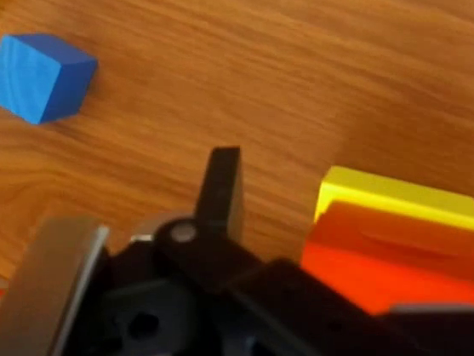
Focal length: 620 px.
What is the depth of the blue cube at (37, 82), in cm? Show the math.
Physical size ≈ 3.9 cm
Endpoints: (23, 118), (56, 37)
Apparent size = sqrt((56 - 23)^2 + (118 - 37)^2) = 87 px
Depth = focal length * physical size / apparent size = 620 * 3.9 / 87 = 27.8 cm
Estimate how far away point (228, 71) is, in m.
0.274
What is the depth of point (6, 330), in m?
0.088
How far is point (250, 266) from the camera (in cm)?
9.8
